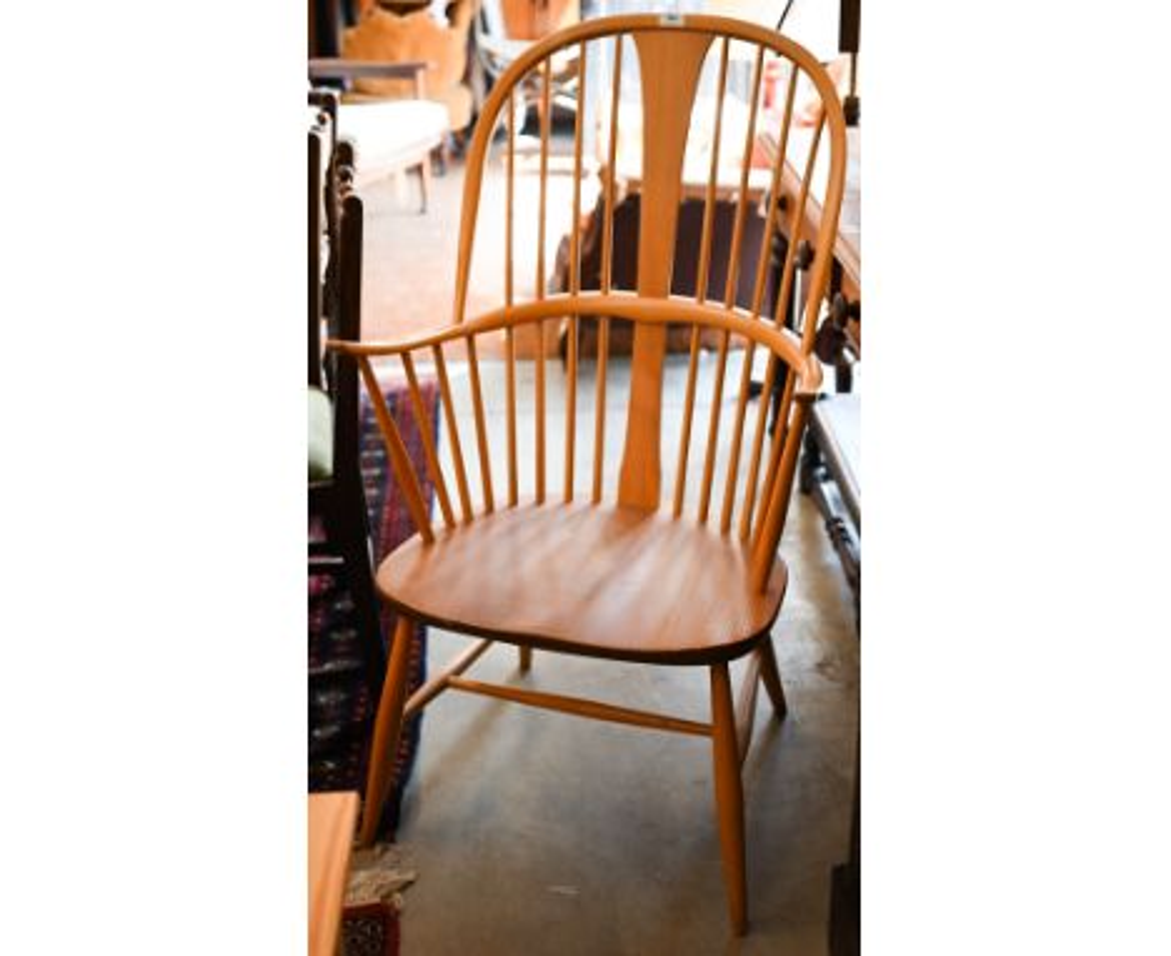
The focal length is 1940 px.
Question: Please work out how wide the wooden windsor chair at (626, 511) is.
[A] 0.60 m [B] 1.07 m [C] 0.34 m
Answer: A

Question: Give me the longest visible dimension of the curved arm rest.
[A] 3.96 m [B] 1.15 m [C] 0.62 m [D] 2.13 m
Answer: C

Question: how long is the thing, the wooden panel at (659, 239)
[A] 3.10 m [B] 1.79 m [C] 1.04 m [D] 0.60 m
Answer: D

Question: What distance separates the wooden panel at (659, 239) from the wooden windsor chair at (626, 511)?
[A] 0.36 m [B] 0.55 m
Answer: A

